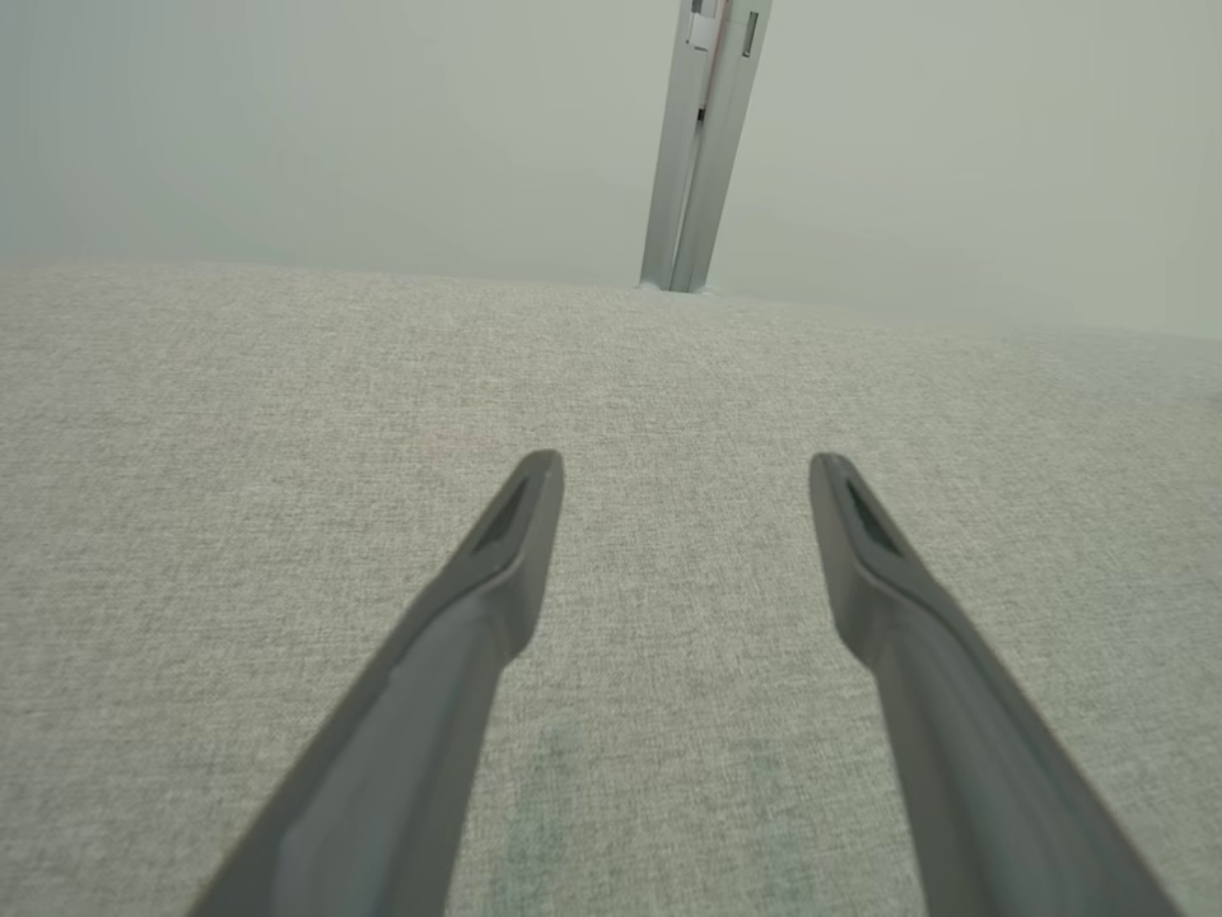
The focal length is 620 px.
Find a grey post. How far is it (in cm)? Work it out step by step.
Pixel: (698, 140)
Edge pixels: (661, 135), (737, 148)
Apparent size = sqrt((737 - 661)^2 + (148 - 135)^2) = 77 px
True size ≈ 7.6 cm
Distance from the camera = focal length * true size / apparent size = 620 * 7.6 / 77 = 61.2 cm
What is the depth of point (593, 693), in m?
0.154
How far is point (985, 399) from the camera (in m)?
0.311
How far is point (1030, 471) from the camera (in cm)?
26.3
